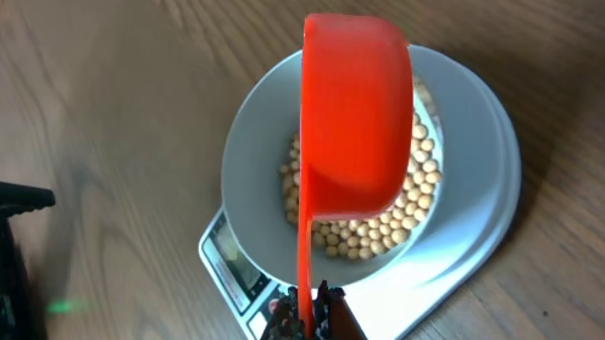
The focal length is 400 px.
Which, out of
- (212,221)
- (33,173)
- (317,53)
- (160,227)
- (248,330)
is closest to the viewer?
(317,53)

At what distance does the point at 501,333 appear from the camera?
20.2cm

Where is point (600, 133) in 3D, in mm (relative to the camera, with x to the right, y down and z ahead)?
(148, -18, 196)

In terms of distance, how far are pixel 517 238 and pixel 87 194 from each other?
42.8cm

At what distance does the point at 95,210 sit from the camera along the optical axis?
428 mm

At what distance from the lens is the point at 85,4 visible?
0.52 metres

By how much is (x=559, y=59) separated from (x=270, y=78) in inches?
6.07

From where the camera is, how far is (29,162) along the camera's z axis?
21.24 inches

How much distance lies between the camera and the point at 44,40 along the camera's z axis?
57.9 cm

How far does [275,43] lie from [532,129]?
0.20 metres

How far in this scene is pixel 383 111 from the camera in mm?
95

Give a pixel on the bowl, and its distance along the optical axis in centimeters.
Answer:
[253, 177], 22.5 centimeters

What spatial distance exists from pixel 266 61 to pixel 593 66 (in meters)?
0.22

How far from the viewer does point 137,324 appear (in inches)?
14.14

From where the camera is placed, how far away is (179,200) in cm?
35.5

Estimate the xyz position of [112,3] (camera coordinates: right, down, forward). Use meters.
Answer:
(-0.231, -0.203, 0.485)

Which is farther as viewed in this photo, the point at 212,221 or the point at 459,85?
the point at 212,221

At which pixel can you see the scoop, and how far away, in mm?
[355,107], 94 mm

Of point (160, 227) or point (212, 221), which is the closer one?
point (212, 221)
